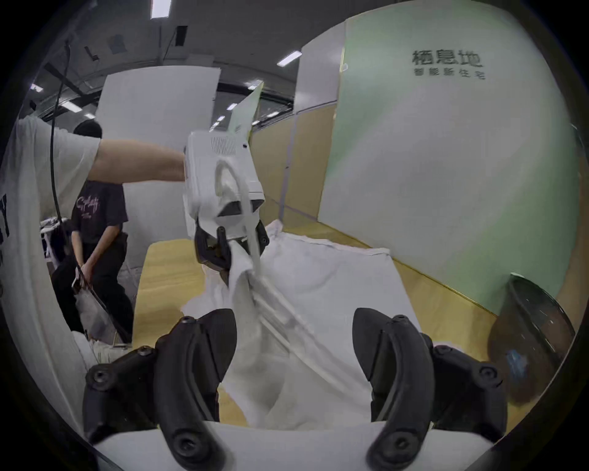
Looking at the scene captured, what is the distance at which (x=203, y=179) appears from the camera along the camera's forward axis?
16.5cm

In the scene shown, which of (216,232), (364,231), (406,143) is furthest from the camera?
(364,231)

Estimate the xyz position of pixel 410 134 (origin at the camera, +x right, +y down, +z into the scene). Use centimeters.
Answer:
(42.2, -36.9, 47.0)

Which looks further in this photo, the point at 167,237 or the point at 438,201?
the point at 167,237

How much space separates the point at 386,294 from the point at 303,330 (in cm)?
23.9

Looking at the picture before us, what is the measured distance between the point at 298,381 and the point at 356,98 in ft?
3.277

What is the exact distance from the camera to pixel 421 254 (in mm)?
500

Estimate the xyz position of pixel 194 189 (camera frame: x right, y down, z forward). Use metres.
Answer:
(-0.105, -0.049, 0.160)

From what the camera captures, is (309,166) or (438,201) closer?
(438,201)

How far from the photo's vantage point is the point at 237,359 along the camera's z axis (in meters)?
0.212

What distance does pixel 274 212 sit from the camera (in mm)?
1370

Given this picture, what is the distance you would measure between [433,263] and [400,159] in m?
0.387

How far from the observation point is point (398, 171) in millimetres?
545

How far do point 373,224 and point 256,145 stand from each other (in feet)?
4.992

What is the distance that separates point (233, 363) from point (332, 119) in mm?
1022

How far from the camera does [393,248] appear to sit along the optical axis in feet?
1.960

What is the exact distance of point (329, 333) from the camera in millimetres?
277

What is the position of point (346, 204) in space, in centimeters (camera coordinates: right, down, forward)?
(24.0, -14.2, 76.9)

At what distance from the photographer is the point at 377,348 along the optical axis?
2.77 inches

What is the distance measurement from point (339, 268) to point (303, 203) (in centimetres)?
62.6

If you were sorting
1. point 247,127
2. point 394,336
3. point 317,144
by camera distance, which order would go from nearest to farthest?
point 394,336, point 317,144, point 247,127

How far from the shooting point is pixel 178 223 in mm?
1444

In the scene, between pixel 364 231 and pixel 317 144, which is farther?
pixel 317 144
